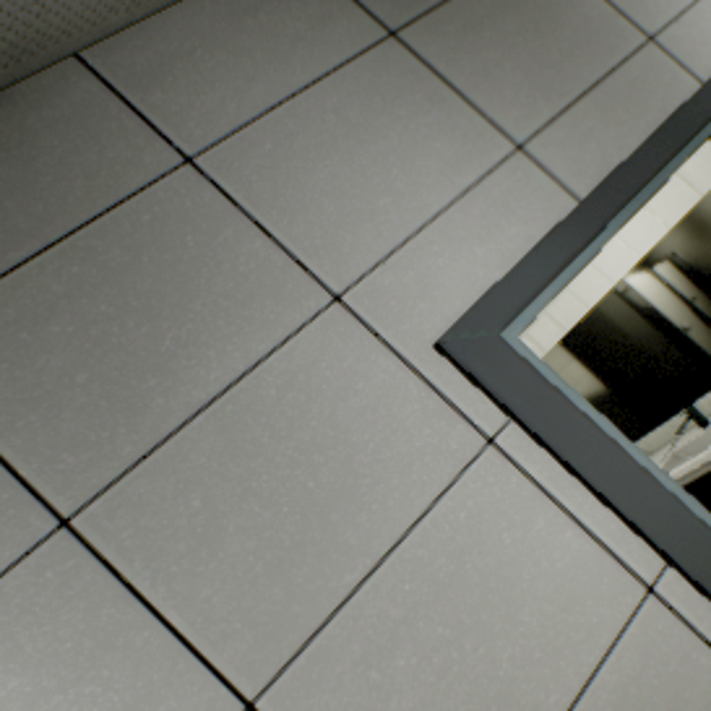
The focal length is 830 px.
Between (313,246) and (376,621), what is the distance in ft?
2.98

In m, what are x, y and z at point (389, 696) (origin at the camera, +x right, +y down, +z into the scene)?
(0.07, 0.67, 1.54)

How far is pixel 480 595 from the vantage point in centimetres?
171

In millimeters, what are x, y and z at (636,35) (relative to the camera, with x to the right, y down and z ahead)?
(907, -1011, 2901)

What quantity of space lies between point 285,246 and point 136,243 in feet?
1.13

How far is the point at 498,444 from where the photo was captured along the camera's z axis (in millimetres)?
1921

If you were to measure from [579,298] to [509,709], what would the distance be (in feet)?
12.1

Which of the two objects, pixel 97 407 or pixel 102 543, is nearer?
pixel 102 543

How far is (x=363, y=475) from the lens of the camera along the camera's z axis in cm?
177

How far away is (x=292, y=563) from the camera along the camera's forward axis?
162cm

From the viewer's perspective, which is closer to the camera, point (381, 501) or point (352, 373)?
point (381, 501)

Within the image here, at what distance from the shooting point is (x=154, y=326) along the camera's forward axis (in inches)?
70.8

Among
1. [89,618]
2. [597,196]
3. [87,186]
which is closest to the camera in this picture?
[89,618]

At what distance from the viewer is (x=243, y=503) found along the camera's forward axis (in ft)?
5.43

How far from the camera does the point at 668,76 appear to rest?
9.32 ft

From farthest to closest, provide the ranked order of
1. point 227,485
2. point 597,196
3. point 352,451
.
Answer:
point 597,196
point 352,451
point 227,485

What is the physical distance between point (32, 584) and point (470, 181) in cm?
152

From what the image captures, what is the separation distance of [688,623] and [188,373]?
1241mm

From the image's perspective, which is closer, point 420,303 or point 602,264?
point 420,303

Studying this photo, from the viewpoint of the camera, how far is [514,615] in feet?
5.61

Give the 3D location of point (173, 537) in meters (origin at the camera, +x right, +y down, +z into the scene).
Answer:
(-0.35, 0.36, 1.57)

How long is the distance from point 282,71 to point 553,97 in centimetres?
83

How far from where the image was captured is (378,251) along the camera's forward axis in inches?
82.7
